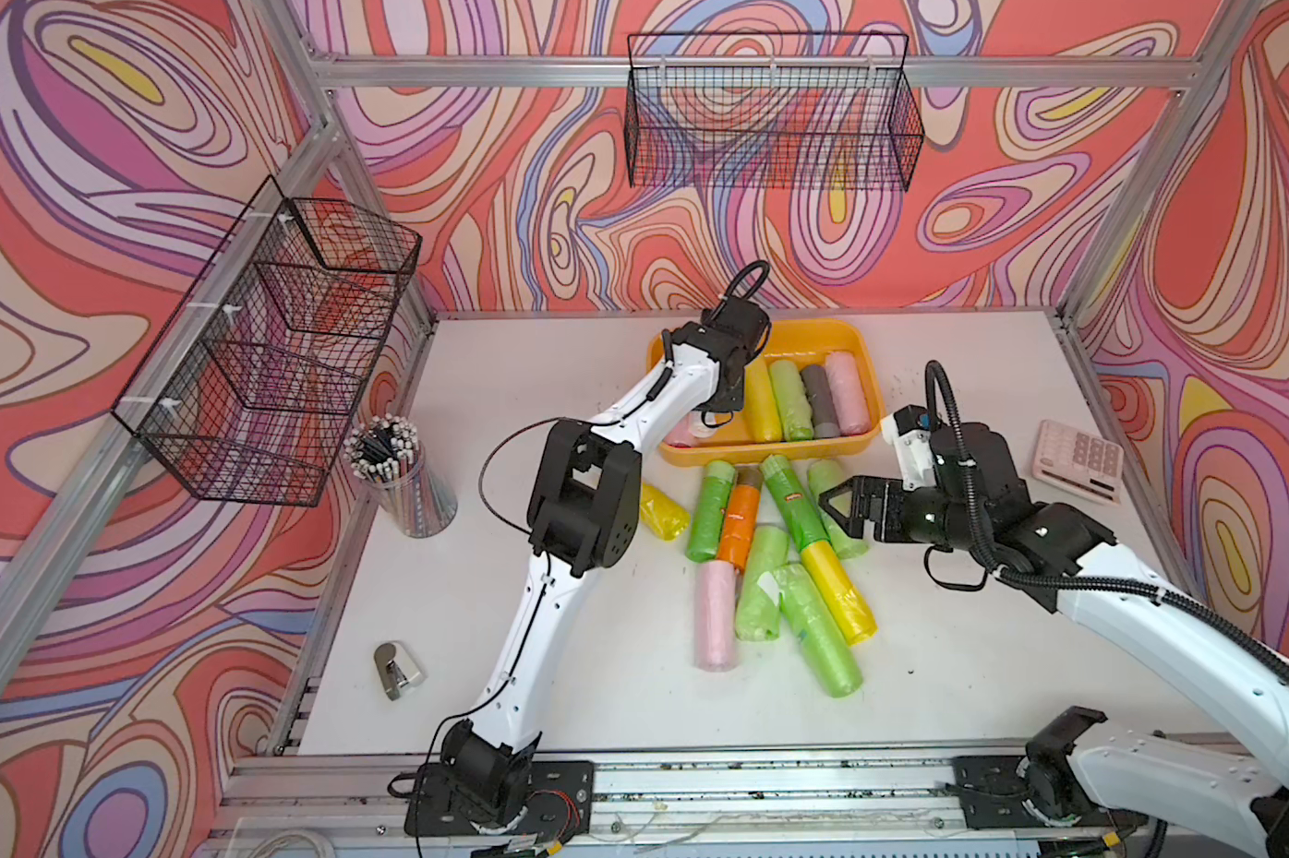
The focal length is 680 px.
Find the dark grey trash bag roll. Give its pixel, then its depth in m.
(823, 413), 1.041 m
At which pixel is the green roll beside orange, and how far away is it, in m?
(713, 503), 0.948 m
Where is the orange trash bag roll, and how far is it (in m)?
(734, 546), 0.918 m
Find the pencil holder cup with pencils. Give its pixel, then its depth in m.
(384, 451), 0.872 m
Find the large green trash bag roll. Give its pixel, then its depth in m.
(827, 654), 0.814 m
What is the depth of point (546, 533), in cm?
64.2
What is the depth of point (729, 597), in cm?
85.9
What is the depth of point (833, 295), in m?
1.249
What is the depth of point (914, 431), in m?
0.714
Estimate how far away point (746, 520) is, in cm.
92.1
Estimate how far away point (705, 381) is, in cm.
74.5
